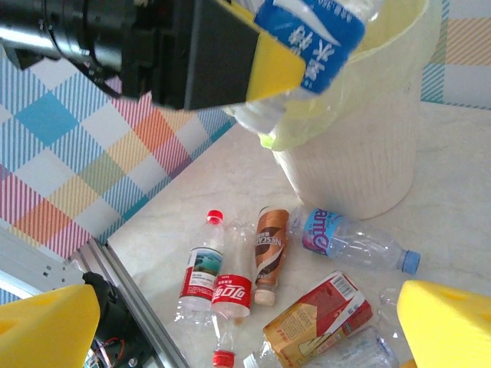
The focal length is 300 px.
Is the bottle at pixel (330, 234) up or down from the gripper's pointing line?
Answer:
down
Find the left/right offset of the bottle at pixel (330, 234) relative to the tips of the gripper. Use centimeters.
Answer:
12.9 right
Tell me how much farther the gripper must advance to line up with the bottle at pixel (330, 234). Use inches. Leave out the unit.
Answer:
12.0
